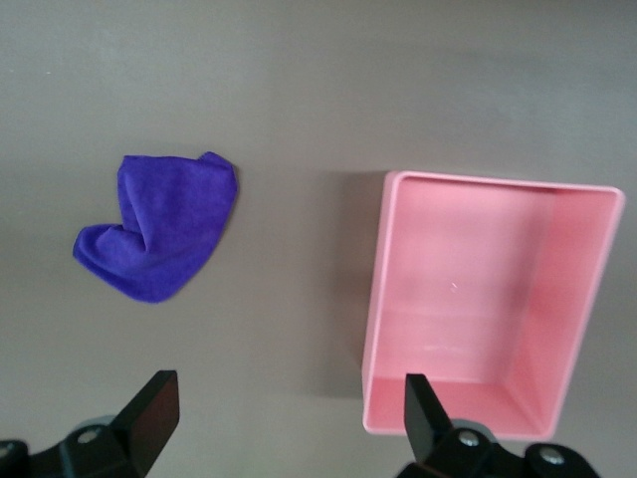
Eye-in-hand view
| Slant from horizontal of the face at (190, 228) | 23° |
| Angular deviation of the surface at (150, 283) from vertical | 74° |
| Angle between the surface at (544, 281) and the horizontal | 87° |
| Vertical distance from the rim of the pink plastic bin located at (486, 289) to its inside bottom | 9.2 cm |
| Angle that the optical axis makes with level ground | 74° |
